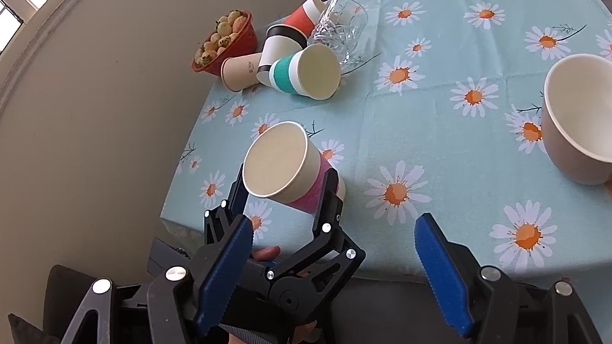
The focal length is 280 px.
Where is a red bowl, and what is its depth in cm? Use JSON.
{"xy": [245, 44], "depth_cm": 55.3}
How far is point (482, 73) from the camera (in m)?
0.28
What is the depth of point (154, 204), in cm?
71.8
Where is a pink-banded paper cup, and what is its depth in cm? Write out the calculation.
Pixel: (285, 170)
Edges: (274, 201), (300, 125)
Size in pixels = sqrt((300 - 274)**2 + (201 - 125)**2) = 80 px
Actual size ~ 7.0 cm
Depth = focal length * actual size / size in pixels = 280 * 7.0 / 80 = 24.5 cm
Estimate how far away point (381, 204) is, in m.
0.27
